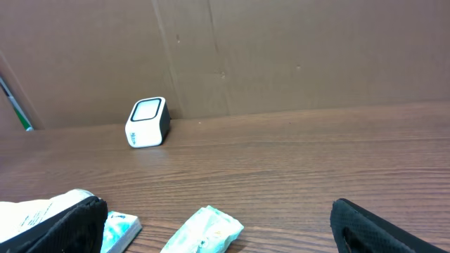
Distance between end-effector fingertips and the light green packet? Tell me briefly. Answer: About 19.6 centimetres from the light green packet.
